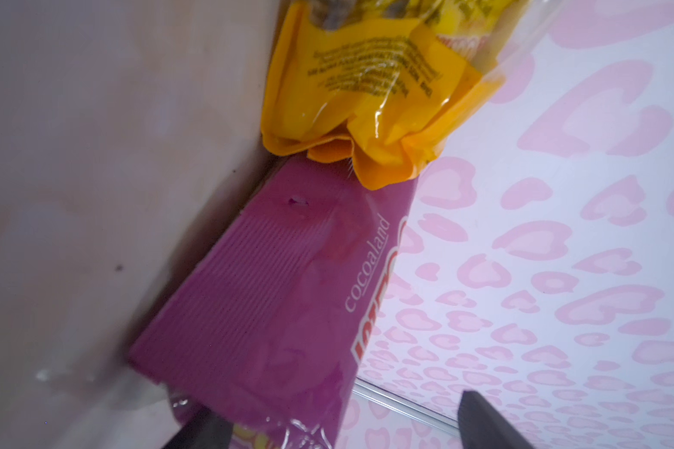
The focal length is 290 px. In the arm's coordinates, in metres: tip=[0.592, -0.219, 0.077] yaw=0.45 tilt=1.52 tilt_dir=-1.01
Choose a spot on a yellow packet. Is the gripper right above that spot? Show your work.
Yellow packet: pixel (384, 57)
Where the gripper would land: (339, 408)
Error right in the picture ≈ 0.094 m
Error up in the picture ≈ -0.021 m, ignoring height (the point only appears above the landing spot because of the viewpoint)
Picture right, in the arm's axes = (cos(yaw), sin(yaw)) = (cos(0.45), sin(0.45)) = (0.900, 0.435)
Picture up, in the arm's axes = (-sin(yaw), cos(yaw)) = (-0.435, 0.900)
Move = error right × picture right + error up × picture up = 0.094 × (0.900, 0.435) + (-0.021) × (-0.435, 0.900) = (0.094, 0.022) m
Target = tip + move = (0.592, -0.219) + (0.094, 0.022) = (0.686, -0.197) m
Length of the move = √(0.094² + 0.022²) = 0.097 m
Lined up (within 0.02 m)? 0.097 ≥ 0.02, so no
